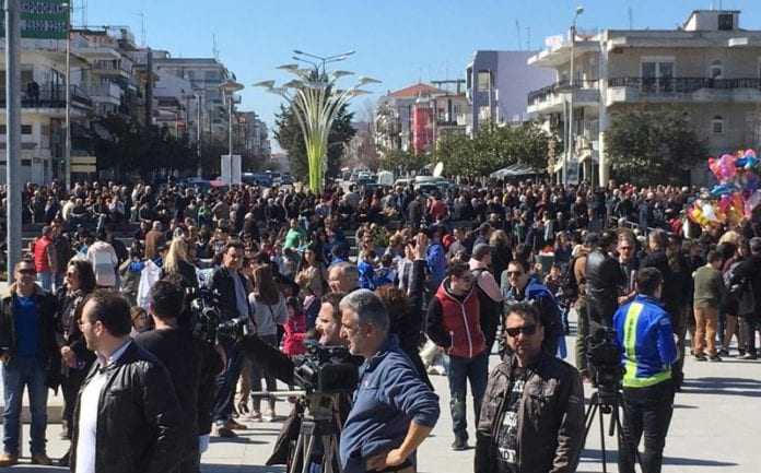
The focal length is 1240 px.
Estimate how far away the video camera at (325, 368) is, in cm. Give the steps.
Opposite edges: (292, 371), (358, 371)
Real size ≈ 31.0 cm
Apparent size = 358 - 292 = 66 px
Depth = focal length × real size / apparent size = 1240 × 31.0 / 66 = 582.4 cm
